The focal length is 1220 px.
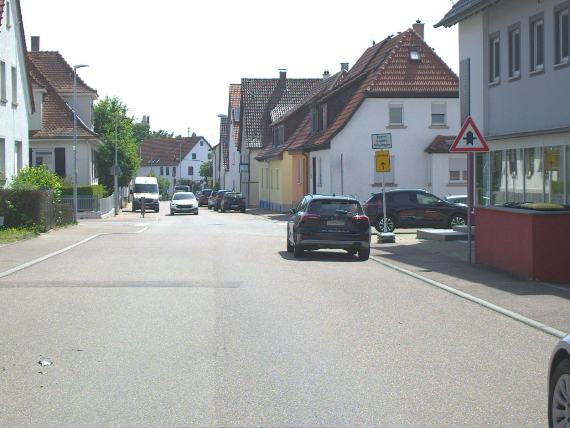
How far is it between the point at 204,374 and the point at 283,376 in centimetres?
67

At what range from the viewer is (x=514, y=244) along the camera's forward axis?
22851 mm

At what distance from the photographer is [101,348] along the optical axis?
1193cm

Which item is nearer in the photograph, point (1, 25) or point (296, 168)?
point (1, 25)

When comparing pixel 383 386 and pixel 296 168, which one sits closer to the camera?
pixel 383 386

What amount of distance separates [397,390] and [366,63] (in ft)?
210

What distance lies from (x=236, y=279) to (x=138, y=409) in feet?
42.4

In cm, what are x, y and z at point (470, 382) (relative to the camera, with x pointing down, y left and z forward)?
(139, -154, 1020)

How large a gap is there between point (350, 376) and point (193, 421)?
2502 mm

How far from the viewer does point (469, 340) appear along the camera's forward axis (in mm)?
13160

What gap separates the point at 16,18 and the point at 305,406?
3672 cm

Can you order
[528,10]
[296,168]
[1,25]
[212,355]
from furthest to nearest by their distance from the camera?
[296,168] → [1,25] → [528,10] → [212,355]

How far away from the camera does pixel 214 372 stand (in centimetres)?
1037

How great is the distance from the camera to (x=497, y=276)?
22.4 metres

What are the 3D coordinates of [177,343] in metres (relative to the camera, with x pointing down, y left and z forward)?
(1.30, 1.08, 12.34)

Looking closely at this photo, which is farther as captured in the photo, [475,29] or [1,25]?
[1,25]

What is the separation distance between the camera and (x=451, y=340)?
1324 cm

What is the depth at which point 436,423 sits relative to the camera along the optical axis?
824cm

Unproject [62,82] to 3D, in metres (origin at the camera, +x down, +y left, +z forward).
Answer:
(-7.65, 13.04, 71.17)

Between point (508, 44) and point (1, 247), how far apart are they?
14.9 meters

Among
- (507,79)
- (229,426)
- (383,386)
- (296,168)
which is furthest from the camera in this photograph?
(296,168)

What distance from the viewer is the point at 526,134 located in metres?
30.2

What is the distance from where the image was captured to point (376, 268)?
25743 mm
